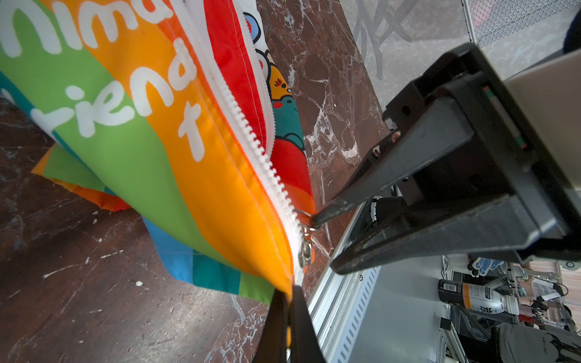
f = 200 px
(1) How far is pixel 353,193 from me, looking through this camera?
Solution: approx. 97 mm
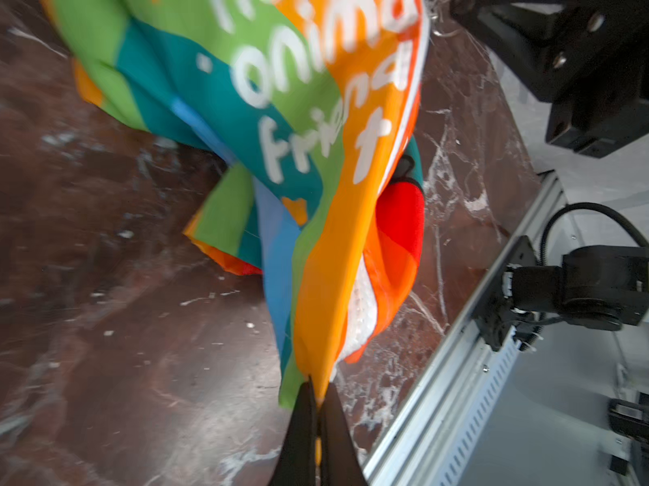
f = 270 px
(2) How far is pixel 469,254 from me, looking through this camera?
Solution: approx. 406 mm
